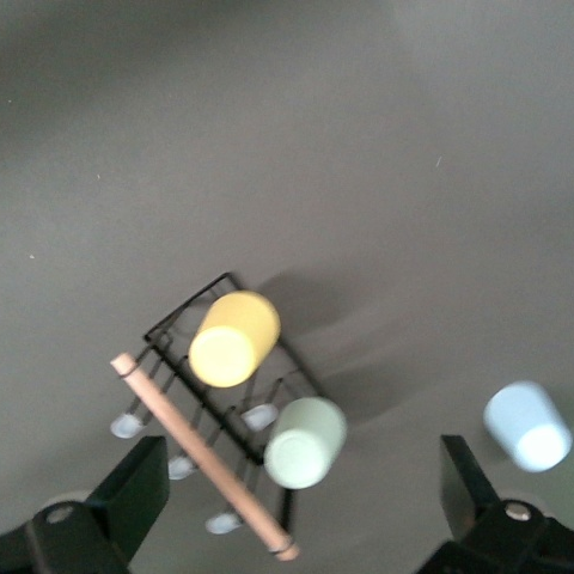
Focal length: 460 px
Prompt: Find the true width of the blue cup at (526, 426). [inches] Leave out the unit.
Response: 3.1

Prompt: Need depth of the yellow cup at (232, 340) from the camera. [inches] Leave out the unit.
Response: 15.6

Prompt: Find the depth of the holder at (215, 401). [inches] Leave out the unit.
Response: 23.0

